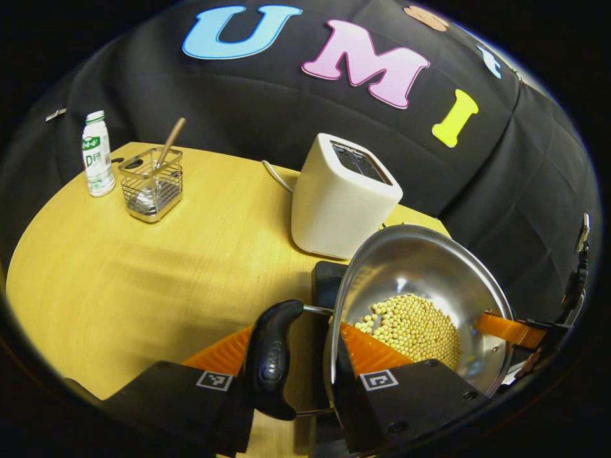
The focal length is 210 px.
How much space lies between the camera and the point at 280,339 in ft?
0.302

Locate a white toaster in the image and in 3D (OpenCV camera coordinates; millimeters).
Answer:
(345, 190), at (50, -54, 248)

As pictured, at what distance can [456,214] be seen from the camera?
82.0cm

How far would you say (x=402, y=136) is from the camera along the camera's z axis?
1.936ft

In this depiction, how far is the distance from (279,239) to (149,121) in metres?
0.607

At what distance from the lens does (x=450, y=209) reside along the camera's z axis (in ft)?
2.790

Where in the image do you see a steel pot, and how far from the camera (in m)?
[419, 273], 0.220 m

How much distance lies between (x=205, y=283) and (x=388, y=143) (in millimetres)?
698

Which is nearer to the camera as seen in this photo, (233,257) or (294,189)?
(233,257)

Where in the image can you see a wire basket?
(152, 184)

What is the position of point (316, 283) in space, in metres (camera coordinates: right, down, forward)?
(0.013, 0.074, 0.239)

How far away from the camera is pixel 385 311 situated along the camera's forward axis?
188mm

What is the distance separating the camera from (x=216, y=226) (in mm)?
322

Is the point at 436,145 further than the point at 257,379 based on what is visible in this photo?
Yes

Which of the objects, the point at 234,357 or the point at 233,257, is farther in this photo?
the point at 233,257

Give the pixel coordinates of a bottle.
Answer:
(96, 152)

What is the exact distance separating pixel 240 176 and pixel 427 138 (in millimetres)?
657

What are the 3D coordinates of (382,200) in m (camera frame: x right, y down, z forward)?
(0.102, -0.043, 0.259)

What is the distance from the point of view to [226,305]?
0.227m

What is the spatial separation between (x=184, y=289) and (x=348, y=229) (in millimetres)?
245

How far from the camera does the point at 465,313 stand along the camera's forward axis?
7.61 inches
